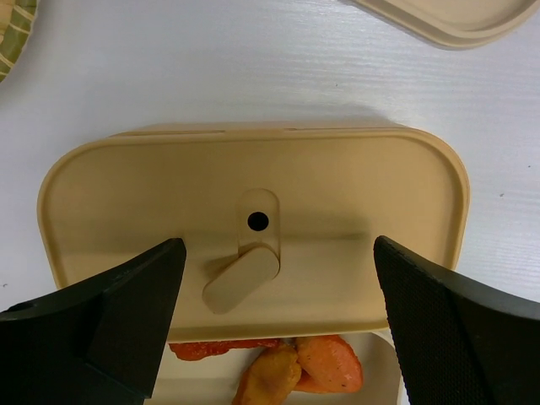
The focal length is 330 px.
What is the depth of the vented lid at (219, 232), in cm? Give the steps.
True size ~ 18.9 cm
Endpoints: (44, 242), (465, 219)
Size in the image = sqrt((465 - 44)**2 + (242 - 219)**2) = 422 px
Depth = focal length * true size / size in the image = 330 * 18.9 / 422 = 14.8 cm
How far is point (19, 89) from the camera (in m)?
0.173
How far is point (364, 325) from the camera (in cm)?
17.0
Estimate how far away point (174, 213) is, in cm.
14.7
